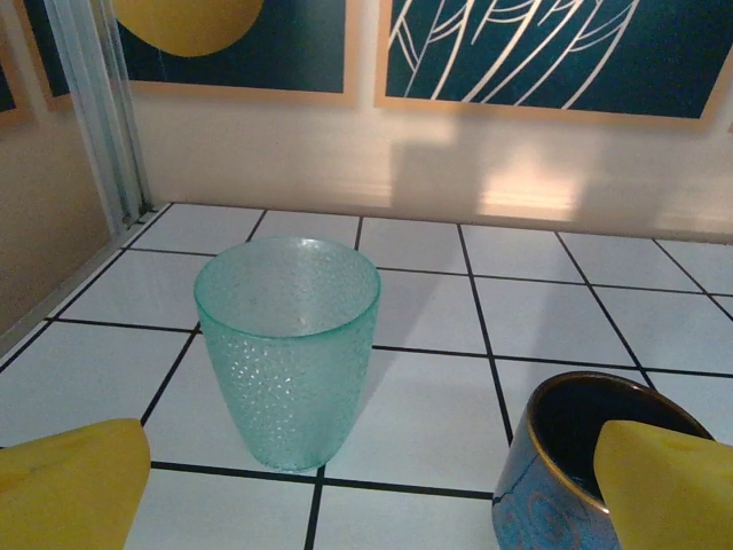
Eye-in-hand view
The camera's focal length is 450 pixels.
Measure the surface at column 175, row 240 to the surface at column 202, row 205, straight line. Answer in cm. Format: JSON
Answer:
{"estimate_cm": 7.4}
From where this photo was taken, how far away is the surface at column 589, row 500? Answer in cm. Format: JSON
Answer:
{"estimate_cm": 13.4}
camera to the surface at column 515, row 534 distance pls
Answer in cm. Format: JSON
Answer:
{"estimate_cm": 16.8}
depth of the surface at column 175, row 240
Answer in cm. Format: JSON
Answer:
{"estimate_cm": 41.3}
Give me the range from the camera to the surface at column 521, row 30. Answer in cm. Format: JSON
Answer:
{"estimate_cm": 41.0}
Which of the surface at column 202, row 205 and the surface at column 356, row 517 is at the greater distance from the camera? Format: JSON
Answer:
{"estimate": "surface at column 202, row 205"}
